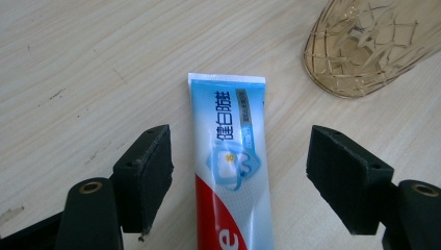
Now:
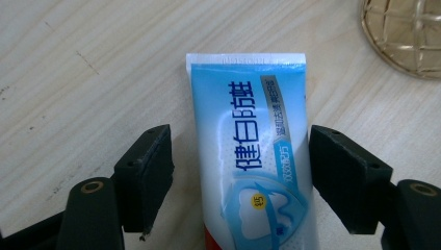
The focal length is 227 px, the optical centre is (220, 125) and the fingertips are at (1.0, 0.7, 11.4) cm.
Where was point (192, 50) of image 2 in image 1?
[192, 71]
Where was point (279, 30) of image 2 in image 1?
[249, 63]
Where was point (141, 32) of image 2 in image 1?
[158, 59]
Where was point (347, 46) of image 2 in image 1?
[294, 75]
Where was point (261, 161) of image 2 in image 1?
[232, 135]
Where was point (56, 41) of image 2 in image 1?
[100, 62]
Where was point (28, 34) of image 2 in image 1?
[81, 57]
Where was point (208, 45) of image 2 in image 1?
[202, 70]
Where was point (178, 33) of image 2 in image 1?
[183, 61]
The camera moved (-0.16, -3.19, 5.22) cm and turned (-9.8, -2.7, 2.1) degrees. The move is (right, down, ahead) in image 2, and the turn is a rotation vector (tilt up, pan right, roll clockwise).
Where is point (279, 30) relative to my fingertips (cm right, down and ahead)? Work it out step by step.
Match in image 1: (249, 63)
Lens distortion: small
Corrected for the turn = (249, 63) rotated by (9.8, 2.7, -2.1) degrees = (259, 17)
Disparity in x = 259 − 279 = -20 px
Pixels from centre = 259 − 220 = 39 px
Depth = (focal length × move right − pixels from centre × move ahead) / disparity = (227 × (-0.16) − 39 × 5.22) / (-20) = (-36.32 − 203.58) / (-20) = -239.9 / (-20) = 12.0 cm
Right of the camera = (x − centre x) × depth / focal length = (279 − 220) × 12.0 / 227 = 3.1 cm
Down from the camera = (y − centre y) × depth / focal length = (30 − 125) × 12.0 / 227 = -5.0 cm
From the fingertips = (right, down, depth) − fingertips = (3.1, -5.0, 12.0) − (1.0, 0.7, 11.4) = (2.1, -5.7, 0.6) cm
Between the fingers? no
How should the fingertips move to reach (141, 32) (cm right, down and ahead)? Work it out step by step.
Match in image 1: (158, 59)
Lens distortion: small
Corrected for the turn = (158, 59) rotated by (9.8, 2.7, -2.1) degrees = (162, 18)
Disparity in x = 162 − 141 = 21 px
Pixels from centre = 162 − 220 = -58 px
Depth = (focal length × move right − pixels from centre × move ahead) / disparity = (227 × (-0.16) − (-58) × 5.22) / 21 = (-36.32 − (-302.76)) / 21 = 266.44 / 21 = 12.7 cm
Right of the camera = (x − centre x) × depth / focal length = (141 − 220) × 12.7 / 227 = -4.4 cm
Down from the camera = (y − centre y) × depth / focal length = (32 − 125) × 12.7 / 227 = -5.2 cm
From the fingertips = (right, down, depth) − fingertips = (-4.4, -5.2, 12.7) − (1.0, 0.7, 11.4) = (-5.4, -5.9, 1.3) cm
Between the fingers? no
